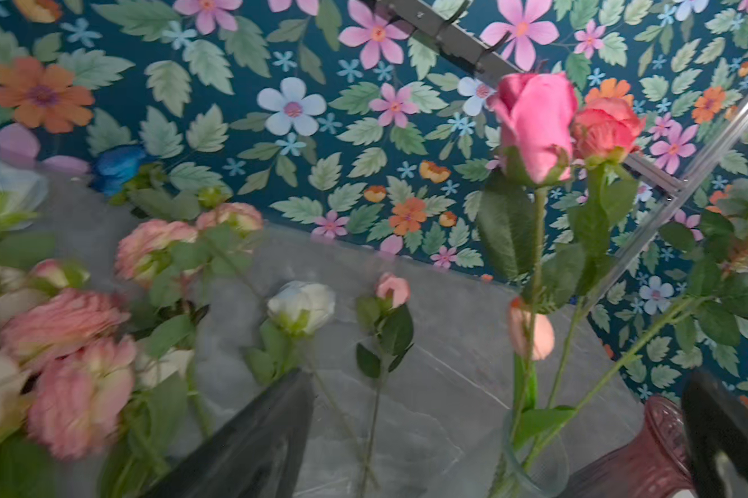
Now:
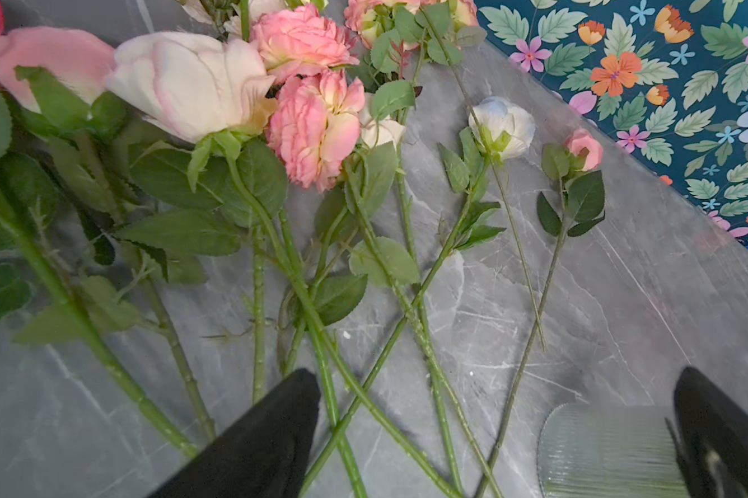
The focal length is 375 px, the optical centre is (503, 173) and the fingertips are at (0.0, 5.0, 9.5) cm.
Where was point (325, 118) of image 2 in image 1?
[92, 385]
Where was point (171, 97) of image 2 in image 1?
out of view
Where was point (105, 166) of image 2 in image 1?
out of view
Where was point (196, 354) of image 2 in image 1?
out of view
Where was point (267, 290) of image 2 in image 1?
out of view
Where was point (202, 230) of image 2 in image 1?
out of view
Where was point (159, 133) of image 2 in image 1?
out of view
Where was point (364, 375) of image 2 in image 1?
out of view
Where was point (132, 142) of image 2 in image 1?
out of view
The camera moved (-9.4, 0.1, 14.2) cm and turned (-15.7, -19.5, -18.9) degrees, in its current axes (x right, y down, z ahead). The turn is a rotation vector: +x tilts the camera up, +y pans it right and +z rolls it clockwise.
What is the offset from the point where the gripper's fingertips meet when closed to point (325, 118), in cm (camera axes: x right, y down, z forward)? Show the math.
Match in image 1: (92, 385)
Lens distortion: small, but non-square pixels can throw off triangulation
Depth by eye ≈ 23.6 cm
Right of the camera ≈ -11.2 cm
Down from the camera ≈ -3.3 cm
From the fingertips = (right, down, depth) - fingertips = (-11.2, -3.3, 23.6) - (0.0, 5.0, 9.5) = (-11.2, -8.3, 14.1) cm
Between the fingers? no
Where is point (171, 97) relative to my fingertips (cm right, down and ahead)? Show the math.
Match in image 1: out of view, so can't triangulate
Depth by eye ≈ 20.0 cm
Right of the camera ≈ -17.7 cm
Down from the camera ≈ -3.9 cm
From the fingertips = (right, down, depth) - fingertips = (-17.7, -3.9, 20.0) - (0.0, 5.0, 9.5) = (-17.7, -8.9, 10.5) cm
Between the fingers? no
